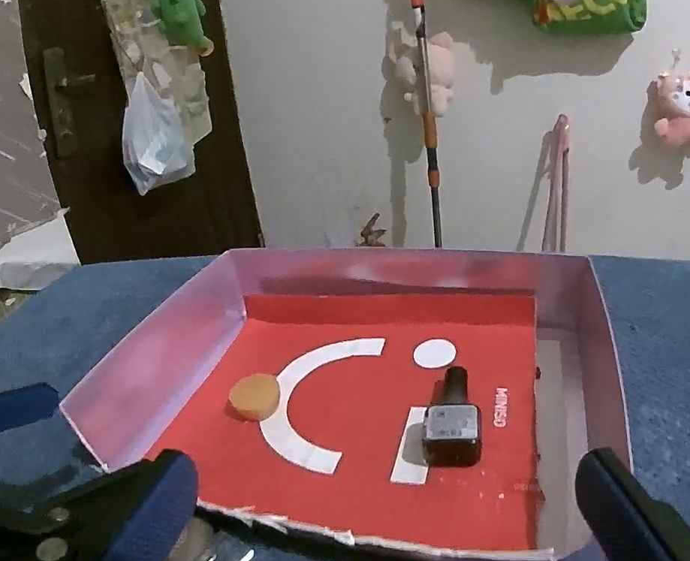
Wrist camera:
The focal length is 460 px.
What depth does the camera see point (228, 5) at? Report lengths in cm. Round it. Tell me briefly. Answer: In camera coordinates, point (228, 5) has a depth of 135 centimetres.
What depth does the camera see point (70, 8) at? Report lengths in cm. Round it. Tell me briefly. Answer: In camera coordinates, point (70, 8) has a depth of 81 centimetres.
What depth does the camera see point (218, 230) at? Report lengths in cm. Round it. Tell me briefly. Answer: In camera coordinates, point (218, 230) has a depth of 150 centimetres.
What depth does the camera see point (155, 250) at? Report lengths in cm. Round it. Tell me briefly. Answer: In camera coordinates, point (155, 250) has a depth of 120 centimetres.
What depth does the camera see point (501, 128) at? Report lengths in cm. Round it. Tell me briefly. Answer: In camera coordinates, point (501, 128) has a depth of 128 centimetres.
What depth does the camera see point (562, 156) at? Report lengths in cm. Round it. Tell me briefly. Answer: In camera coordinates, point (562, 156) has a depth of 121 centimetres.
